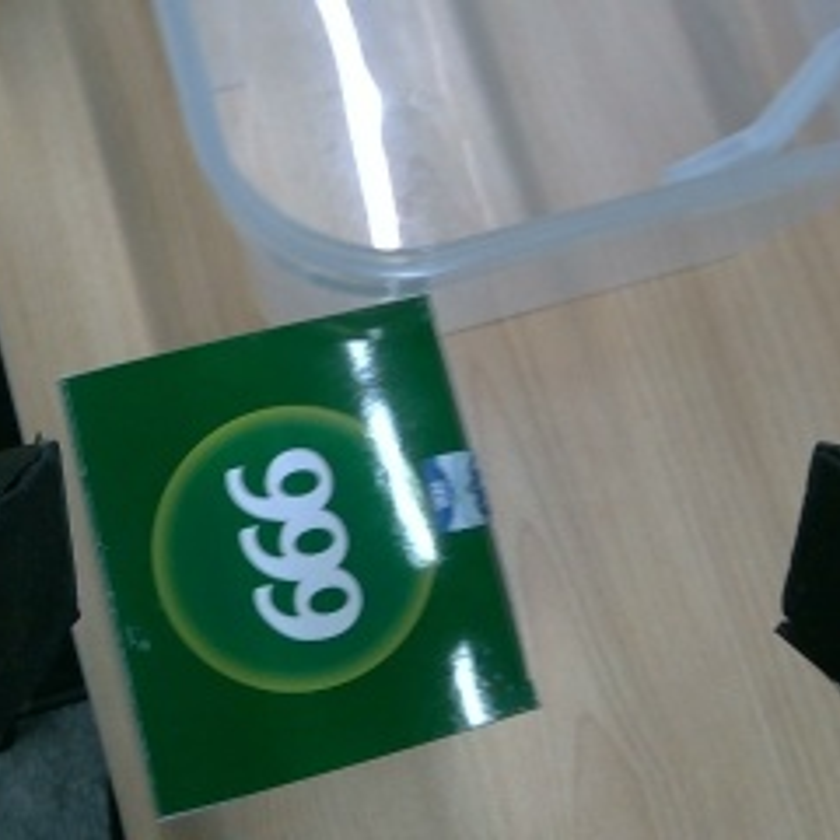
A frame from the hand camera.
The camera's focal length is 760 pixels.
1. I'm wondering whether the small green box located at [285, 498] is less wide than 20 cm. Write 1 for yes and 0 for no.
1
